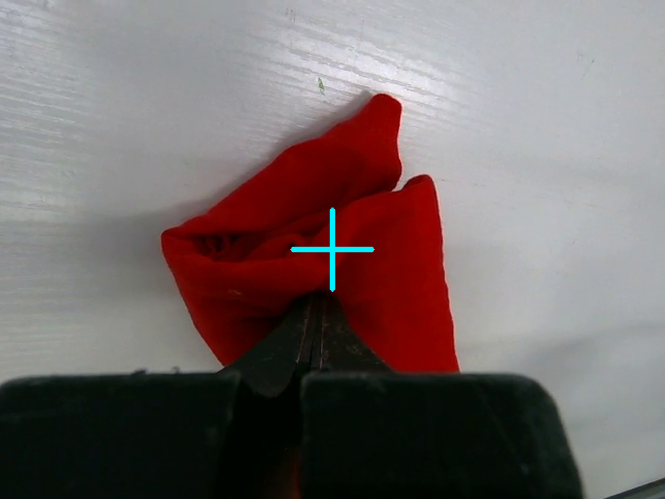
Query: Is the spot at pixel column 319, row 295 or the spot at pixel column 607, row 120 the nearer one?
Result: spot at pixel column 319, row 295
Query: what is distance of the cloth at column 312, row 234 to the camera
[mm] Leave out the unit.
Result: 147
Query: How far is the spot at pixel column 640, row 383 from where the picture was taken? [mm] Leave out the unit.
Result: 347
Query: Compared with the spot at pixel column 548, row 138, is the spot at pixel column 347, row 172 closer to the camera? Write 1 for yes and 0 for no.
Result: 1
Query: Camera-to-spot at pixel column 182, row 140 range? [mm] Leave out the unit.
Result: 130
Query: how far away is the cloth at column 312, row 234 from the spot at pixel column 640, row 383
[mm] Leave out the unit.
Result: 358
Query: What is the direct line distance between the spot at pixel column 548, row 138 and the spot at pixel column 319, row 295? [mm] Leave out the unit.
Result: 136
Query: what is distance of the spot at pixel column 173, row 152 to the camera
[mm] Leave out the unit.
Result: 131
